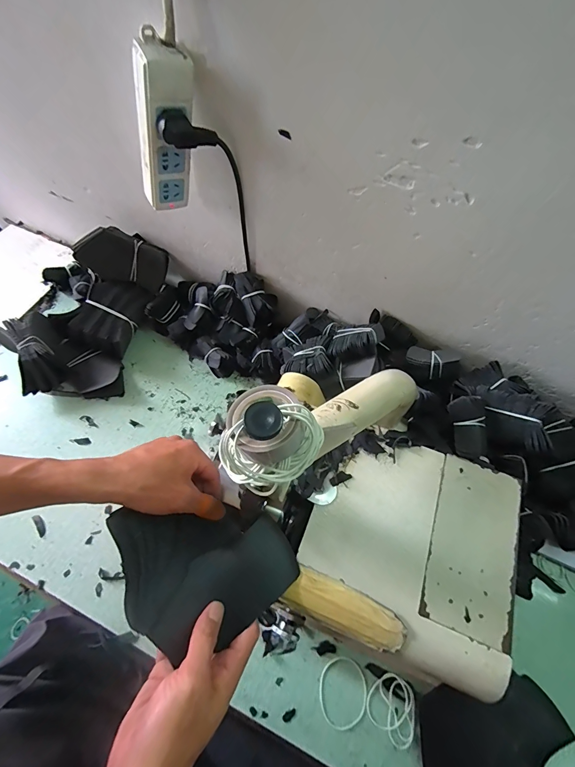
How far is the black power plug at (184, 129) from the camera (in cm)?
37.1
